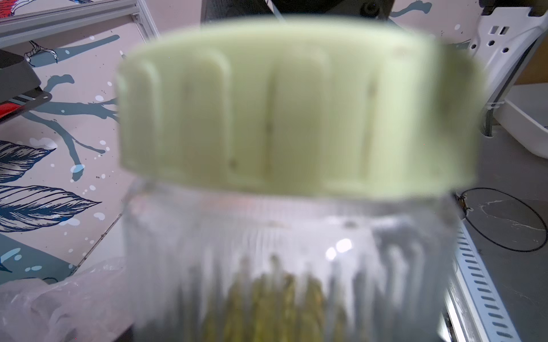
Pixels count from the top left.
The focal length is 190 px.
Point [104, 146] sits 55.6 centimeters from the camera.
Point [138, 14] lies at roughly 59.8 centimeters from the camera.
The real-world distance between point [61, 245] and point [67, 243] is approximately 1.1 centimeters.
